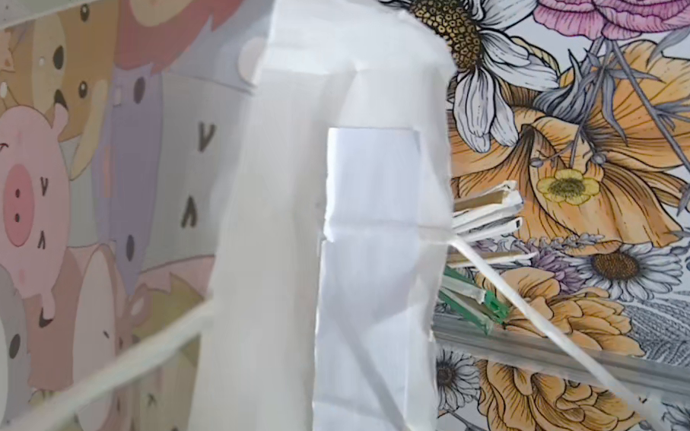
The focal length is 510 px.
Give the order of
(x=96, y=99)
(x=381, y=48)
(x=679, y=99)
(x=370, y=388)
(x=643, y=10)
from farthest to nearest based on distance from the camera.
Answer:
(x=679, y=99) → (x=643, y=10) → (x=370, y=388) → (x=381, y=48) → (x=96, y=99)

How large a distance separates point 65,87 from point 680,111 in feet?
2.171

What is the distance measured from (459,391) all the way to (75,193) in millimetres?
947

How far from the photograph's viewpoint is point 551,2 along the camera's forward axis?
0.598m

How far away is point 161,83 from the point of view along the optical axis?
11.5 cm

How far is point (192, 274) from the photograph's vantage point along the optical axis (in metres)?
0.101

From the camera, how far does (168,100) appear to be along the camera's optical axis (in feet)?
0.370

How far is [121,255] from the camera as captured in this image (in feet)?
0.400

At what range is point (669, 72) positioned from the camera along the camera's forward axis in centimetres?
61.8

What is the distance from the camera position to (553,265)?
2.828 feet

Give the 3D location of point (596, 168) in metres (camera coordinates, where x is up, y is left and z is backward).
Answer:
(0.056, -0.292, -0.723)

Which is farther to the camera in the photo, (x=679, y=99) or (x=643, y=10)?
(x=679, y=99)

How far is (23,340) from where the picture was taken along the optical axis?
0.154m

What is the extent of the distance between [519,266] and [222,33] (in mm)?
836

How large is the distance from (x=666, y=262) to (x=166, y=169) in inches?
31.94

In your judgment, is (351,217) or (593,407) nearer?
(351,217)

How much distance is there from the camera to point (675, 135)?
2.176 ft

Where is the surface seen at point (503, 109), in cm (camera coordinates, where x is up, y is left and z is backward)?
(12.6, -18.4, -70.3)

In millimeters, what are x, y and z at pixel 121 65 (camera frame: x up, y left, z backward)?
(38, 60, -126)

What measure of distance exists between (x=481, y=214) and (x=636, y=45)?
0.216 metres

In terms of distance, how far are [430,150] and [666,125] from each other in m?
0.545

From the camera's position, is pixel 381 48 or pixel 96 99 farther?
pixel 381 48

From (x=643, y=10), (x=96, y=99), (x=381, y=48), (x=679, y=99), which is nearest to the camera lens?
(x=96, y=99)
